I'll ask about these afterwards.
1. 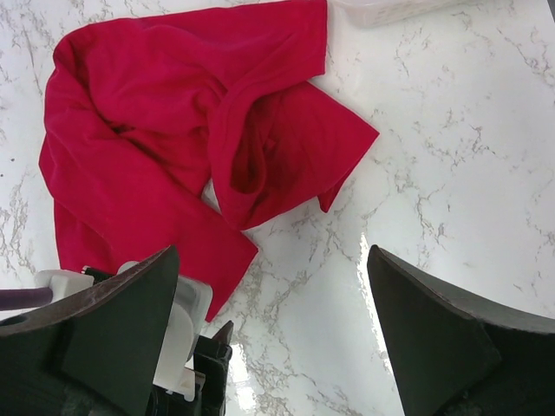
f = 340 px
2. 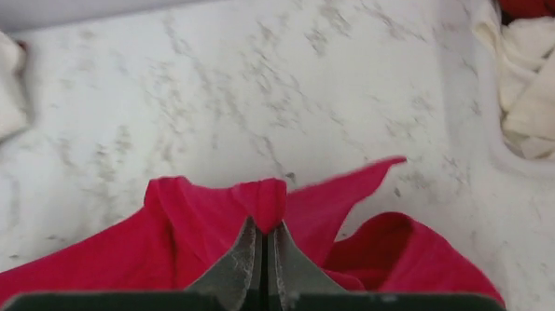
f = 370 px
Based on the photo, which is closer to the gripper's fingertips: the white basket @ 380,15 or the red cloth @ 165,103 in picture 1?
the red cloth
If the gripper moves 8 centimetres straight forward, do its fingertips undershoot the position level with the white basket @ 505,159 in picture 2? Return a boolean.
true
